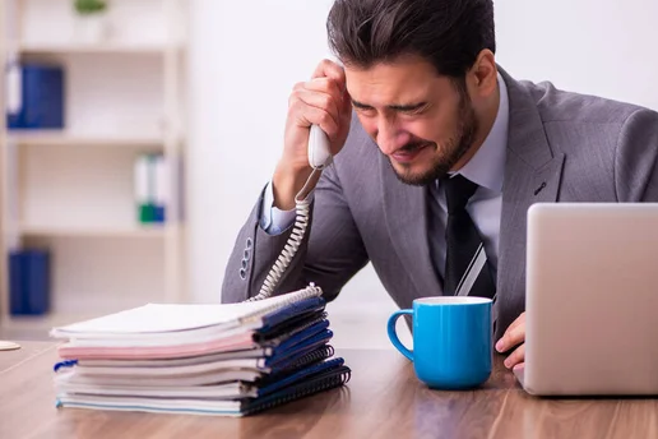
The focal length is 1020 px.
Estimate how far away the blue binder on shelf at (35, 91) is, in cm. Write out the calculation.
Opposite edges: (35, 63), (35, 128)
Real size ≈ 28.7 cm
Apparent size = 128 - 63 = 65 px
Distance = focal length * real size / apparent size = 1020 * 28.7 / 65 = 450.4 cm
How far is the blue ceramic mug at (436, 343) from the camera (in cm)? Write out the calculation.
Opposite edges: (387, 334), (492, 334)
Real size ≈ 13.2 cm
Apparent size = 492 - 387 = 105 px
Distance = focal length * real size / apparent size = 1020 * 13.2 / 105 = 128.2 cm
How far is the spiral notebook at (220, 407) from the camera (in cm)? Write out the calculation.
Opposite edges: (57, 405), (350, 370)
Real size ≈ 34.7 cm
Apparent size = sqrt((350 - 57)^2 + (405 - 370)^2) = 295 px
Distance = focal length * real size / apparent size = 1020 * 34.7 / 295 = 120.0 cm
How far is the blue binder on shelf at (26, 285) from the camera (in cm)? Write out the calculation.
Opposite edges: (29, 248), (29, 315)
Real size ≈ 29.8 cm
Apparent size = 315 - 248 = 67 px
Distance = focal length * real size / apparent size = 1020 * 29.8 / 67 = 453.7 cm
